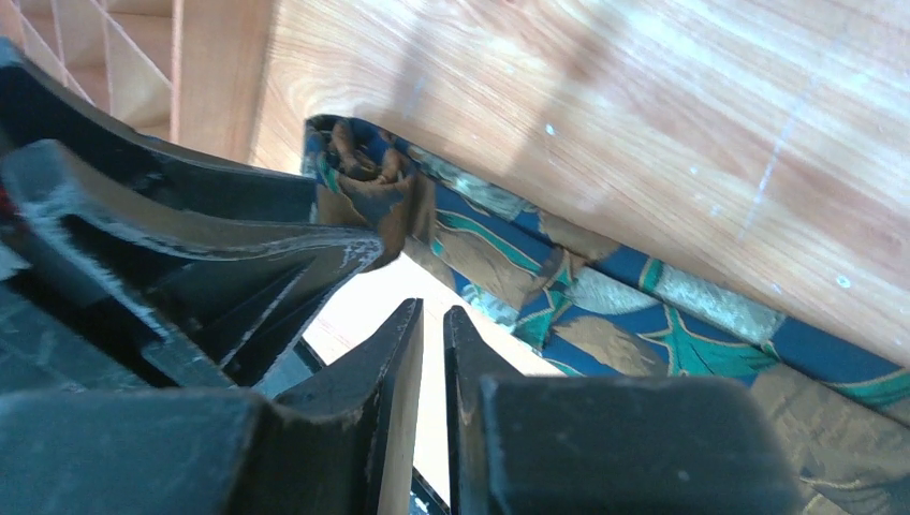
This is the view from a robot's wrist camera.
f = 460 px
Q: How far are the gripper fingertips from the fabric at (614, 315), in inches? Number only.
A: 2.7
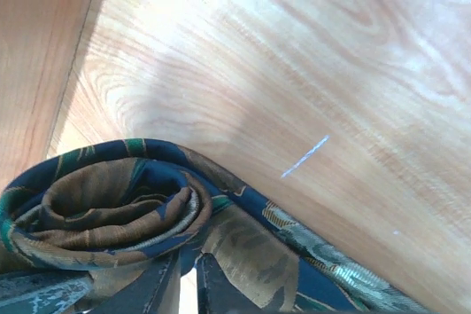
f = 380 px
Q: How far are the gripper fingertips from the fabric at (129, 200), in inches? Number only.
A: 1.3
